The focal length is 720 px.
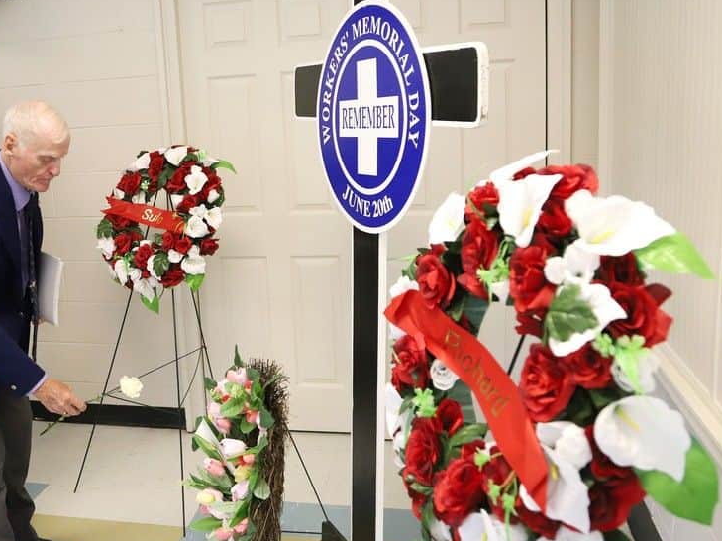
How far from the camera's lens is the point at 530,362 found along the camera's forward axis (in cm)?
99

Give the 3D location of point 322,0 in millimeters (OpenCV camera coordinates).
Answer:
(-162, -1130, 2954)

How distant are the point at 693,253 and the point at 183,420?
2886 mm

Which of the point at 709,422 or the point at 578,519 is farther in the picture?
the point at 709,422

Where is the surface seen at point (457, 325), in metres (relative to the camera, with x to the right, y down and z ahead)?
(0.15, 0.09, 1.17)

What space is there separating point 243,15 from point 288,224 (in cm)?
92

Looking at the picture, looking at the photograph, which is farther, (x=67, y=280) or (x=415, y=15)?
(x=67, y=280)

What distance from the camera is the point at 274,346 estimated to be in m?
3.31

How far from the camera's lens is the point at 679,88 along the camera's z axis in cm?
190

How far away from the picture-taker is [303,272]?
321 cm

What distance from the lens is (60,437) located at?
3.39 meters

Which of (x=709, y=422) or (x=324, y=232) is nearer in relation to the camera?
(x=709, y=422)

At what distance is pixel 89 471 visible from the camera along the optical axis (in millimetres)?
3052

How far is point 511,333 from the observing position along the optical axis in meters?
3.05

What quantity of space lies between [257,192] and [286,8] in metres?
0.80

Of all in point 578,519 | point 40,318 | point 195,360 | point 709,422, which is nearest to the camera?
point 578,519

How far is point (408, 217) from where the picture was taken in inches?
120

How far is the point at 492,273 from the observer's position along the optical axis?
1056mm

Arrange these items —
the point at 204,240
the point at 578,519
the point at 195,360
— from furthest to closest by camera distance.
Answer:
the point at 195,360 > the point at 204,240 > the point at 578,519

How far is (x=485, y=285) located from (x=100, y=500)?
2276mm

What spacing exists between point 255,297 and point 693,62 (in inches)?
81.9

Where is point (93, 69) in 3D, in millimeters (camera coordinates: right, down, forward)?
(-1203, -902, 3140)

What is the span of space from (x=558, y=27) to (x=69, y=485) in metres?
2.67
